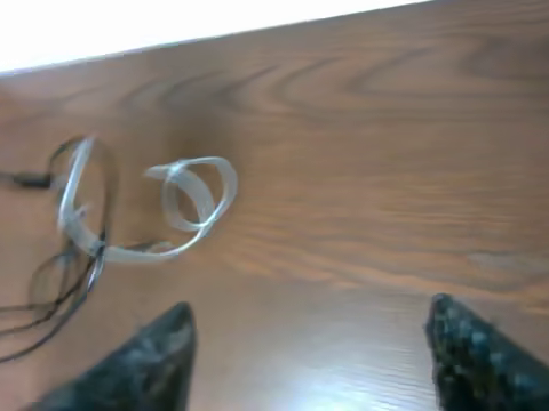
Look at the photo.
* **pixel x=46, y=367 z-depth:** 0.604 meters.
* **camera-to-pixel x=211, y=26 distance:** 0.563 meters.
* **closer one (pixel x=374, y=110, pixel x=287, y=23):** Pixel x=374, y=110.
